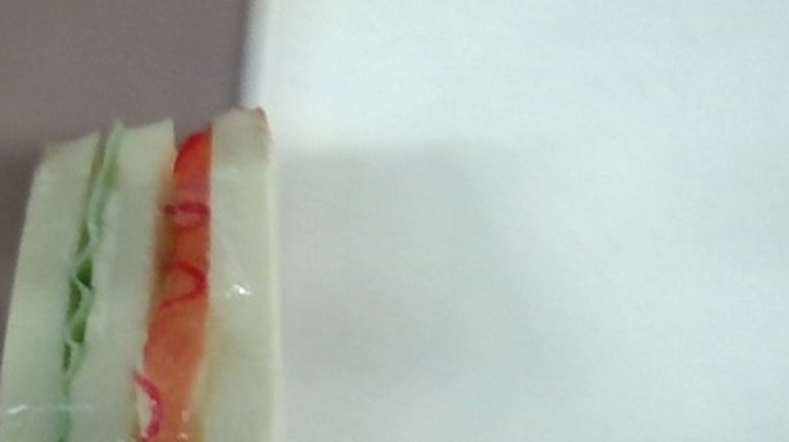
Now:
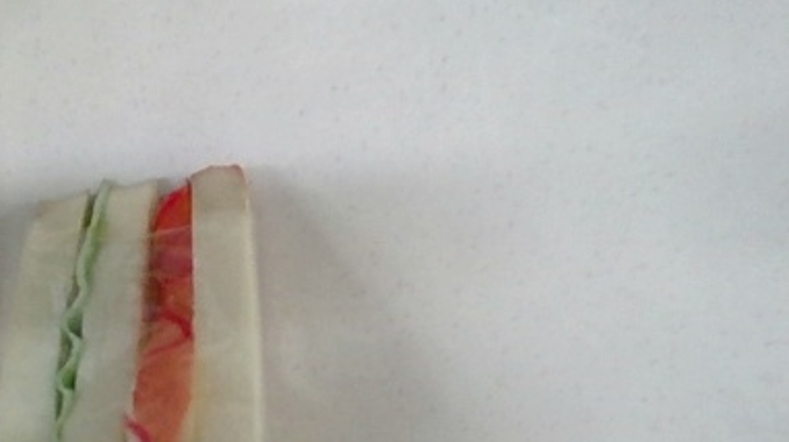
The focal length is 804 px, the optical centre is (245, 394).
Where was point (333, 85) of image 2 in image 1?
[589, 85]
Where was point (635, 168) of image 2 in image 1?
out of view
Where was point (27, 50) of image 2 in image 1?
[346, 30]
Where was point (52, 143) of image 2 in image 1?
[351, 107]
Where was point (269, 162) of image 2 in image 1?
[526, 140]
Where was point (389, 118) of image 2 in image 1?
[628, 115]
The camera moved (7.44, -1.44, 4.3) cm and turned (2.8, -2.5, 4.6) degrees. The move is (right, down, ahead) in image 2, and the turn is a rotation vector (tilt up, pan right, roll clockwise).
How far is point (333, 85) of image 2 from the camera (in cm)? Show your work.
Match in image 1: (589, 85)
Lens distortion: small
Without the rotation = (589, 85) rotated by (-2.8, 2.5, -4.6) degrees = (600, 96)
Shift in x = 600 − 333 = 267 px
Pixels from centre = 600 − 245 = 355 px
Depth = (focal length × move right − pixels from centre × move ahead) / shift = (804 × 7.44 − 355 × 4.3) / 267 = (5981.76 − 1526.5) / 267 = 4455.26 / 267 = 16.7 cm
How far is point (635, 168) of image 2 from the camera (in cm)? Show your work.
Match in image 1: out of view, so can't triangulate
Depth by eye ≈ 16.4 cm
